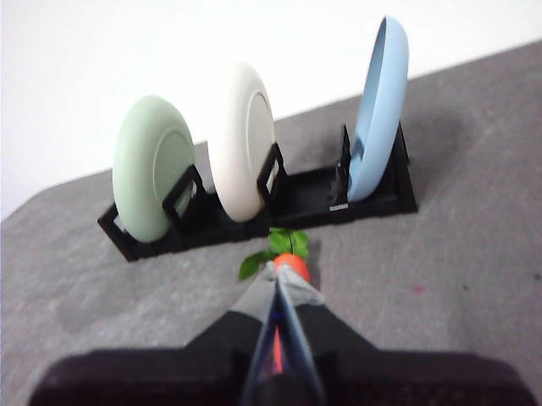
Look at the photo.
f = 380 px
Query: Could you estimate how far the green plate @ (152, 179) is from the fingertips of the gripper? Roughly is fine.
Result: Close to 366 mm.
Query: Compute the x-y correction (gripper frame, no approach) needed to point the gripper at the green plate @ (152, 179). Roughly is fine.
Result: Move the gripper 150 mm left and 70 mm down.
